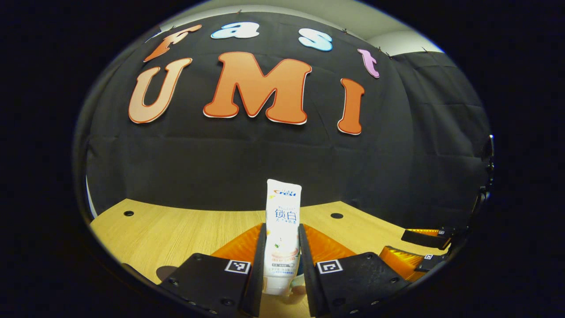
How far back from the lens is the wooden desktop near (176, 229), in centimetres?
31.6
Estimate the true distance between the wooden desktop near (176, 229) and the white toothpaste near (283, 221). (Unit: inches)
16.9
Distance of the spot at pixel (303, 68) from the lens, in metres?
0.465
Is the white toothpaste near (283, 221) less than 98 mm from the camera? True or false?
False.
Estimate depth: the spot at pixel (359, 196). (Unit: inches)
28.2
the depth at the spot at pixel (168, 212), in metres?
0.402
